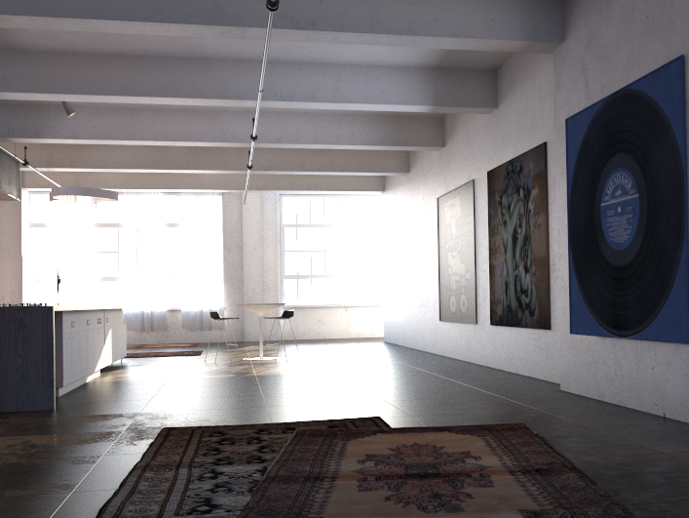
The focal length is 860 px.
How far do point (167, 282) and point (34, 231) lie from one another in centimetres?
330

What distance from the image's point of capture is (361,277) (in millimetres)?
22834

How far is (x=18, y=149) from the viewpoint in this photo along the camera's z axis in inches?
639

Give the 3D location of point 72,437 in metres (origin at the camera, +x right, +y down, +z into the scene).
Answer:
(-1.95, 1.29, 6.44)

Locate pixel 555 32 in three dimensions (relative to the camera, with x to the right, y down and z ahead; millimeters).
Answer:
(2087, -2248, 8478)

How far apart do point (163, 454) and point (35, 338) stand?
3.33 meters

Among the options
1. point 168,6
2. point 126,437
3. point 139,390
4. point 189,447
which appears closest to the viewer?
point 189,447

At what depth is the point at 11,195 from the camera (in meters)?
14.2

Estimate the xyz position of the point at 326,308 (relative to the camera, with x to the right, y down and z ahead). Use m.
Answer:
(-0.44, 1.30, 22.57)

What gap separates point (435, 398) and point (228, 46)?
16.2ft

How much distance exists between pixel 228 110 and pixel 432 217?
3.94m

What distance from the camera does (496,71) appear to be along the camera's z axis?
11395 mm

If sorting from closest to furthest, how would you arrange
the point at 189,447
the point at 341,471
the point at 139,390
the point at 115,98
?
1. the point at 341,471
2. the point at 189,447
3. the point at 139,390
4. the point at 115,98

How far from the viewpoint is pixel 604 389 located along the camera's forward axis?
7.52 m

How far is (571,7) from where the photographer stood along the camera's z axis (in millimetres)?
8263

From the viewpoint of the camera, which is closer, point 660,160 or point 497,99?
point 660,160

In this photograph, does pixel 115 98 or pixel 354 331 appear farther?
pixel 354 331

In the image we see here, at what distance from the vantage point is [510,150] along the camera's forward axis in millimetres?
10854

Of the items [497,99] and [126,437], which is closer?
[126,437]

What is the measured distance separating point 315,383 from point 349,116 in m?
5.52

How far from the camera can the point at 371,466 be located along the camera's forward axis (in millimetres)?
4732

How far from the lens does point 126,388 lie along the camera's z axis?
10.1 metres

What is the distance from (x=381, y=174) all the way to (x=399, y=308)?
9.80 feet
